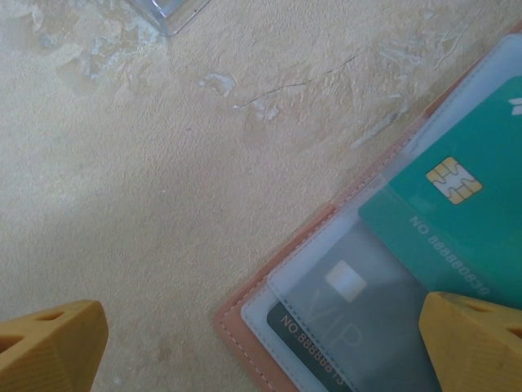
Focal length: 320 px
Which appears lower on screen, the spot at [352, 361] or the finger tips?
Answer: the spot at [352, 361]
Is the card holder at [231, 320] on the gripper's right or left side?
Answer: left
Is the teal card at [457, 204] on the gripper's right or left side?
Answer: right
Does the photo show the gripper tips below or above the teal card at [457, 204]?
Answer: below
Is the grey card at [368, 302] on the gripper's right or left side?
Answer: right
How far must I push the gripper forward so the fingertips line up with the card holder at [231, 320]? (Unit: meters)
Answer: 0.011 meters
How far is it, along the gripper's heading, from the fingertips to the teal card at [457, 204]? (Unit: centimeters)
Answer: 0.8 centimeters
